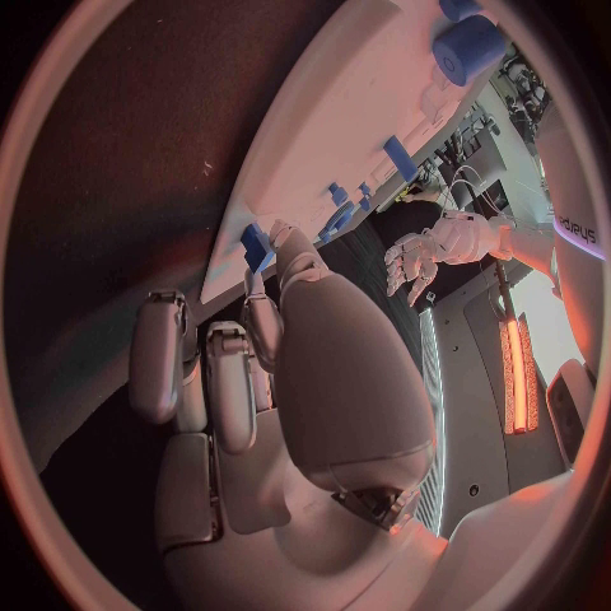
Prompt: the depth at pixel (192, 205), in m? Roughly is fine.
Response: 0.07 metres.

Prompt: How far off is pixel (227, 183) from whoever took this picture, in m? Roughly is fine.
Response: 0.08 metres.

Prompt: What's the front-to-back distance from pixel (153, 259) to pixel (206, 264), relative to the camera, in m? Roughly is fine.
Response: 0.05 metres.

